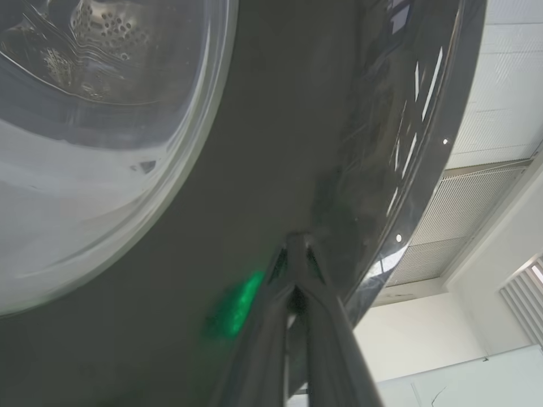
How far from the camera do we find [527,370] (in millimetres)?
1143

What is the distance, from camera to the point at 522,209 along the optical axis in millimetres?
2010

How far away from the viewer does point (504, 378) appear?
1.14 m

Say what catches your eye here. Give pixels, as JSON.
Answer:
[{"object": "glass", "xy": [46, 169]}]

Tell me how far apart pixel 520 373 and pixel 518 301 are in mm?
1214

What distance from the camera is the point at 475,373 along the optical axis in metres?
1.17

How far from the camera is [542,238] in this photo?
1838 millimetres

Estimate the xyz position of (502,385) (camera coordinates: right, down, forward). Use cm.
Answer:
(108.8, 85.8, 112.1)

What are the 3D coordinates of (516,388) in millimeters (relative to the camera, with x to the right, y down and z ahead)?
(1148, 868, 1105)

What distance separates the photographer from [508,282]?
2121mm

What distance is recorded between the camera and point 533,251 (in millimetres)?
1909

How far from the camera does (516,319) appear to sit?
2.02 meters
